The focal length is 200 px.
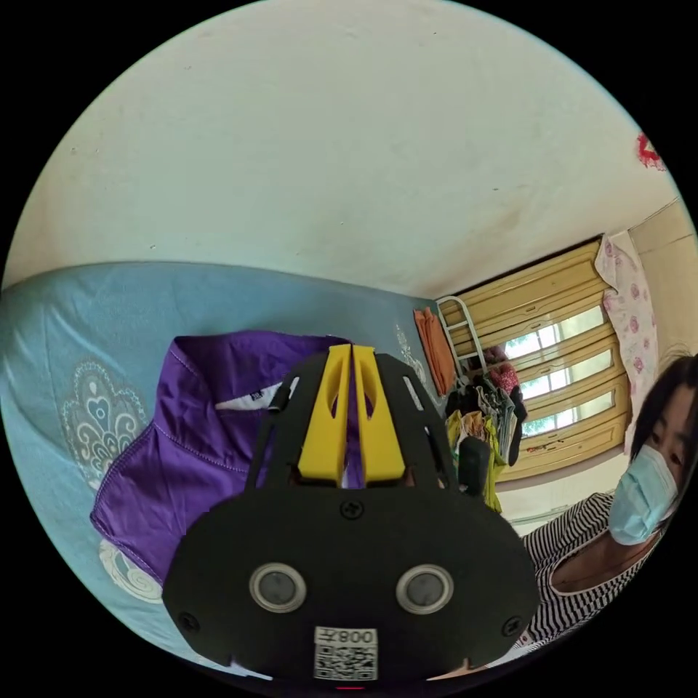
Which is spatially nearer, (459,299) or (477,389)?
(477,389)

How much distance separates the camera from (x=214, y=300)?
0.754 ft

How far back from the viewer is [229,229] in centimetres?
20.0

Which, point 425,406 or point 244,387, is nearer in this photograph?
point 425,406

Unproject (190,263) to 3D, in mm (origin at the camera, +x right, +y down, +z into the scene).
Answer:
(-220, -126, 209)

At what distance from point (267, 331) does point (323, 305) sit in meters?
0.156

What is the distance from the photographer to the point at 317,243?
31.1cm

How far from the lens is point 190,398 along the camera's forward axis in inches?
6.31

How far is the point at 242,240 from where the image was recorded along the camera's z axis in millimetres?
230

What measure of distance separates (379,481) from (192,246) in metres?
0.309

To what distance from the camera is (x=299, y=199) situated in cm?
20.2

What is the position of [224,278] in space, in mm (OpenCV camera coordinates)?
(-184, -112, 249)

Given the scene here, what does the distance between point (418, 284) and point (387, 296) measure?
0.200 meters

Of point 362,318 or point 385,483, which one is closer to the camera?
point 385,483

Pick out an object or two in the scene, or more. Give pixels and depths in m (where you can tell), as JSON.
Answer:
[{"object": "pale wall", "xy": [327, 160]}, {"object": "vest", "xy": [196, 466], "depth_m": 0.151}]

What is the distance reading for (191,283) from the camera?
20.7cm

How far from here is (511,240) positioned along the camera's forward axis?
0.545 m

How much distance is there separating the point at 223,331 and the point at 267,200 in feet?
0.557
